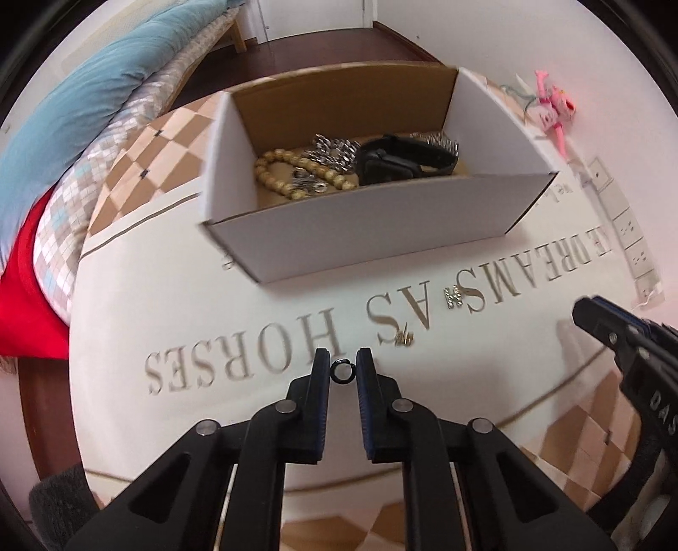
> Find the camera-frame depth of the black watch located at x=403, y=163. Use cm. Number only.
14.2
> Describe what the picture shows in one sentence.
A black gripper holds a small ring-shaped item above a table with a white lettered covering, near an open box of jewelry, with a bed and a wall behind.
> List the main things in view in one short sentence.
An open white box holding a beaded bracelet, silver chains and a black watch, small jewelry pieces, a pink toy, a power strip, bedding and black gripper jaws.
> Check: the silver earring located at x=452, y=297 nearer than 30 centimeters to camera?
yes
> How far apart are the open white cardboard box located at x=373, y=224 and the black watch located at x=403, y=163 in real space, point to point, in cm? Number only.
5.7
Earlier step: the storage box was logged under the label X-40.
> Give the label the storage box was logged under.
Label X-40
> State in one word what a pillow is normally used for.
Sleeping
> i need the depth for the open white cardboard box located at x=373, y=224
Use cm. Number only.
11.8
